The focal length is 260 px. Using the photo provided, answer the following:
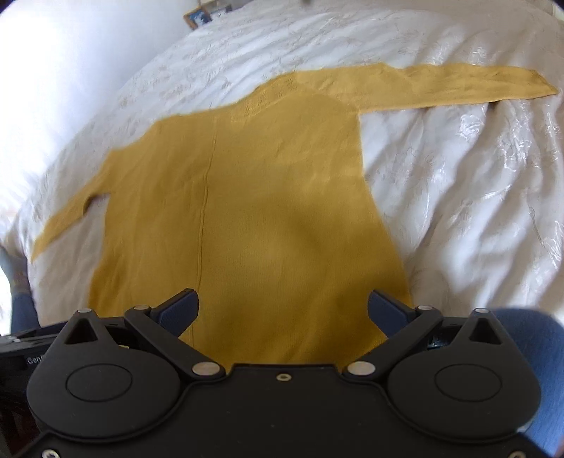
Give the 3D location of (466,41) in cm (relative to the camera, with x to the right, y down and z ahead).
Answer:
(37.0, -38.7, 32.9)

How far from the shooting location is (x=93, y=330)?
0.065m

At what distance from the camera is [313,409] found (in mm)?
44

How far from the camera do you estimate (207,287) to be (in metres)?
0.244

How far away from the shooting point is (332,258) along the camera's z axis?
220 millimetres

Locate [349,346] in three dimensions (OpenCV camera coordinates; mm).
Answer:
(48, 86, 179)

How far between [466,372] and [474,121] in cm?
33.4

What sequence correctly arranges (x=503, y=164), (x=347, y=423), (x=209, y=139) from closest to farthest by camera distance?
(x=347, y=423) < (x=503, y=164) < (x=209, y=139)

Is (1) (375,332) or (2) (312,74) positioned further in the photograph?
(2) (312,74)

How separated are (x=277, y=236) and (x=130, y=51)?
166.0 cm

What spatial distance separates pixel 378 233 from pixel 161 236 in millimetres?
245

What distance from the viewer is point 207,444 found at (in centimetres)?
3.4

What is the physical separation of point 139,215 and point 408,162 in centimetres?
35.1

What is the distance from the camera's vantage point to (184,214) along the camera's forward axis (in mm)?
303

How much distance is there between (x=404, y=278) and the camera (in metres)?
0.188

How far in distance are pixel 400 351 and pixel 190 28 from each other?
6.553 feet

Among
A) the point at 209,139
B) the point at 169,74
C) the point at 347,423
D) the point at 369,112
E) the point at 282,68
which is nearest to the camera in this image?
the point at 347,423

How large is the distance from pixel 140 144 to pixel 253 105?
0.247 m

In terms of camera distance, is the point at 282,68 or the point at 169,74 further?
the point at 169,74

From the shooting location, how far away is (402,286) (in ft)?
0.610

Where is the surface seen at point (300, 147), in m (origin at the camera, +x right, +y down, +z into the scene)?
(0.019, -0.097, 0.295)

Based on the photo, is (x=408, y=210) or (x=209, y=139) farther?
(x=209, y=139)

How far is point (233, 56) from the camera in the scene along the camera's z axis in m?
0.520
